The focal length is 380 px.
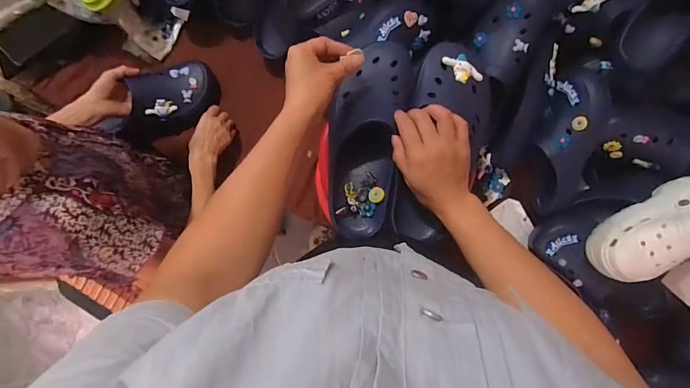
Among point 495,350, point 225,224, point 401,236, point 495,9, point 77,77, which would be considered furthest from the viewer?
point 77,77

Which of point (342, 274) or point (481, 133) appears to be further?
point (481, 133)

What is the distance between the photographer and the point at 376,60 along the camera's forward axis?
0.562m

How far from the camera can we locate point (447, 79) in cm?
55.1

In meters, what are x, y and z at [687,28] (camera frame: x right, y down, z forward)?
(0.569, -0.274, 0.622)

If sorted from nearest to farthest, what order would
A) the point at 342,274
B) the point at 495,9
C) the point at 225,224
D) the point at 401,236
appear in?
the point at 342,274 < the point at 225,224 < the point at 401,236 < the point at 495,9

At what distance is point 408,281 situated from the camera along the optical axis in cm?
30.4

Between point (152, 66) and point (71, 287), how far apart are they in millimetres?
605

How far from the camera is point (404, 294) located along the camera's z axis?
27.5cm

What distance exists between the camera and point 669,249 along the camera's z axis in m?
0.610

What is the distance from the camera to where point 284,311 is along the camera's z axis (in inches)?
9.29

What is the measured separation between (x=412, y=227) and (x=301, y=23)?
0.487 meters

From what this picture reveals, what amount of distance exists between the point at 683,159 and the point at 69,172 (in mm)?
982

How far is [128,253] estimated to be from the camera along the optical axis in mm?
524

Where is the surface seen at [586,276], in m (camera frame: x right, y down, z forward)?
(0.481, 0.163, 0.746)

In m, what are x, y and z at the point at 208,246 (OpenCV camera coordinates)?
(-0.133, 0.052, 0.381)

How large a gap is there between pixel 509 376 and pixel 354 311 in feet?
0.322

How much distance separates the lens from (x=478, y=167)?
83.2 cm

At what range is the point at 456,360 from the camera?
22.5 cm

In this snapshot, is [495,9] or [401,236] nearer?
[401,236]

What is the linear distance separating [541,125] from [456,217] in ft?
1.373

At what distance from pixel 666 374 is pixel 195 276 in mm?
908

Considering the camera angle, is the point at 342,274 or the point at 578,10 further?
the point at 578,10
